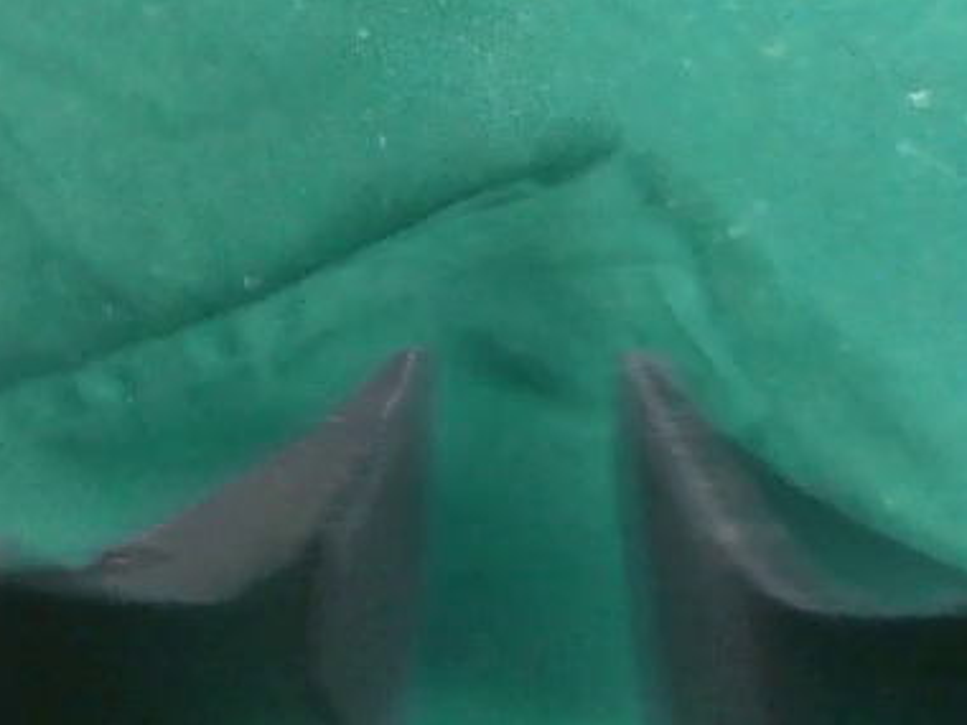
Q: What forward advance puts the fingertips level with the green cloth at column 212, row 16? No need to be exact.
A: That'd be 56 mm.
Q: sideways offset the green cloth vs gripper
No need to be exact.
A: It comes to 52 mm left.
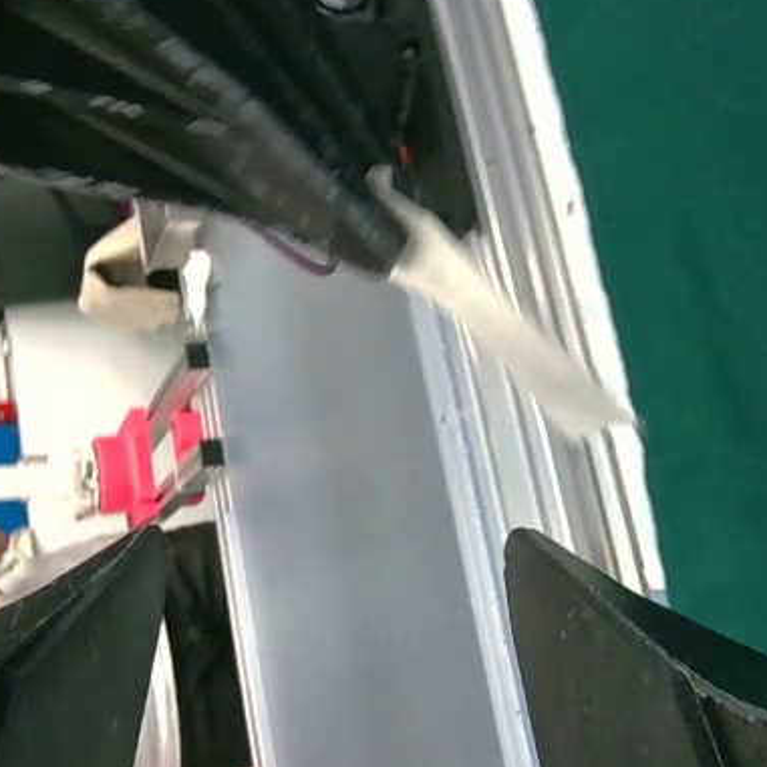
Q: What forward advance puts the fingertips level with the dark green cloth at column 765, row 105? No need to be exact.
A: That'd be 160 mm.
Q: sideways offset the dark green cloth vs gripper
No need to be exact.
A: It comes to 135 mm right.
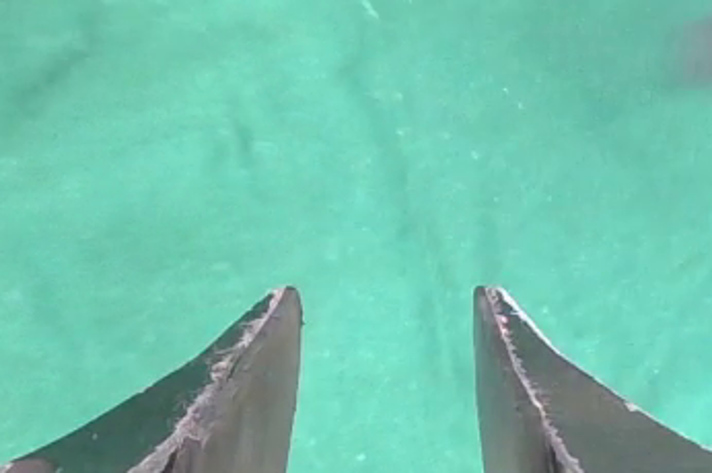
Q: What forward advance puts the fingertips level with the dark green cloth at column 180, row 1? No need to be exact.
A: That'd be 116 mm.
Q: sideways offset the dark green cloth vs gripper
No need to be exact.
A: It comes to 67 mm left.
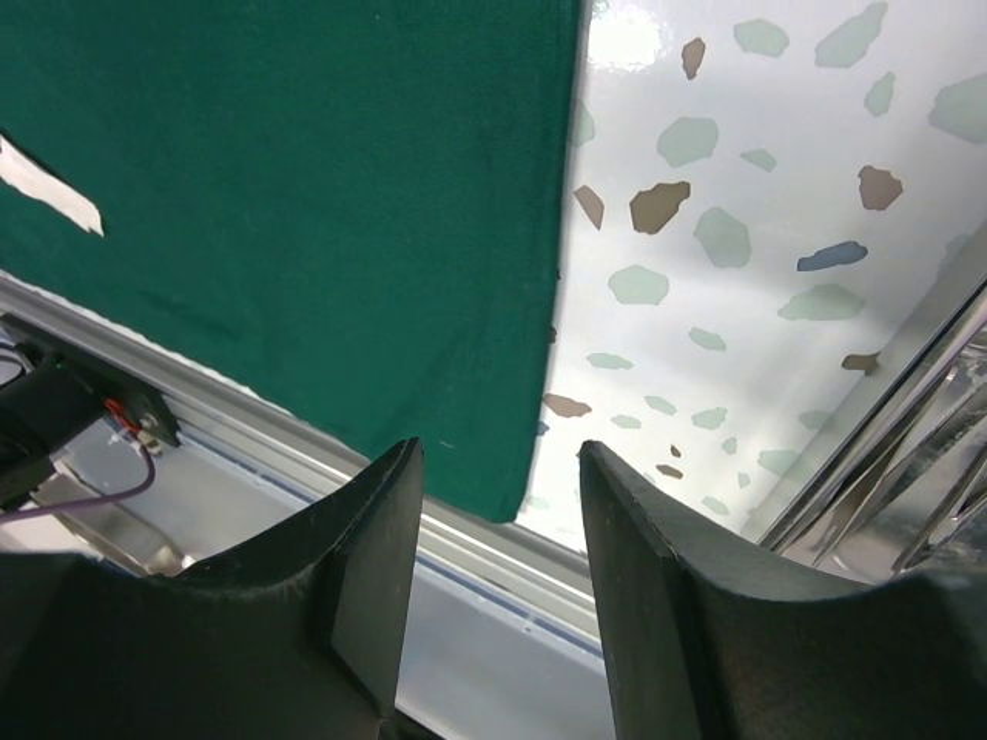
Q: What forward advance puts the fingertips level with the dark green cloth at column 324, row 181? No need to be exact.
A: That'd be 114 mm.
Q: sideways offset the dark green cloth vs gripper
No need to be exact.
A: It comes to 65 mm left.
